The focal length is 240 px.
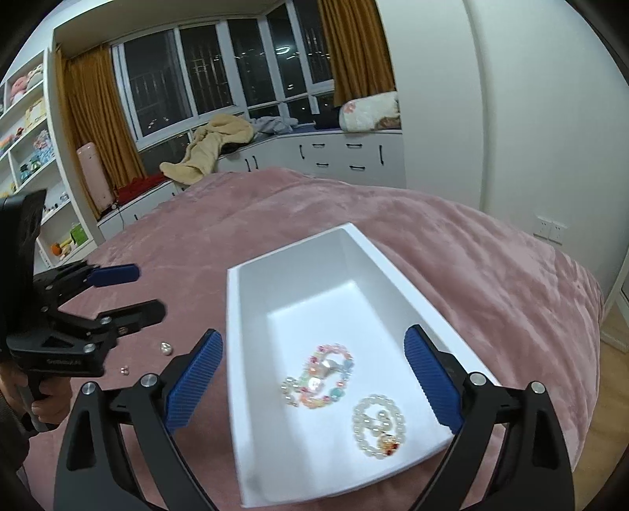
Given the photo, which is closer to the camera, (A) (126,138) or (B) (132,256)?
(B) (132,256)

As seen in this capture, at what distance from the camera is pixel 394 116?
46.28 inches

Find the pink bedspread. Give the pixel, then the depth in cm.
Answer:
(491, 275), 28.4 cm

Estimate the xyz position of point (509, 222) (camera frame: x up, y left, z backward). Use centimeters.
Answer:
(18.1, -90.7, -84.5)

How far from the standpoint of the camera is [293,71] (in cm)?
212.2

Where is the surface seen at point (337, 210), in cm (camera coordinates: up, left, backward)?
(11.9, -5.4, -56.1)

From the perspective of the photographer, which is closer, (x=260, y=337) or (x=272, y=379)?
(x=272, y=379)

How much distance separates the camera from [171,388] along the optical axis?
0.214ft

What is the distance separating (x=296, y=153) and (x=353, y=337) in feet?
6.55

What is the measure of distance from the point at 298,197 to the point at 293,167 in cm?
157.2

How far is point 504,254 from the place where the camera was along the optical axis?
1.006 feet

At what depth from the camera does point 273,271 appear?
336mm

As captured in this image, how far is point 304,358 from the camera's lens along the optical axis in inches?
11.37

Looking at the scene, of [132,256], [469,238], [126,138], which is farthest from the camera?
[126,138]

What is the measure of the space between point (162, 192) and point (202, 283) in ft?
4.95

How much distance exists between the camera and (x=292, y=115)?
8.380 ft

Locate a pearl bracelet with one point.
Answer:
(379, 427)

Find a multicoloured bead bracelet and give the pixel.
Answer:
(320, 380)

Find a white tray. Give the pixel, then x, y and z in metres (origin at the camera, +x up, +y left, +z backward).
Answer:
(379, 295), at (-0.040, -0.076, -0.275)

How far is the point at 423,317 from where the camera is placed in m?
0.18

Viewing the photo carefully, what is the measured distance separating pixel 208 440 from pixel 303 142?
6.710ft
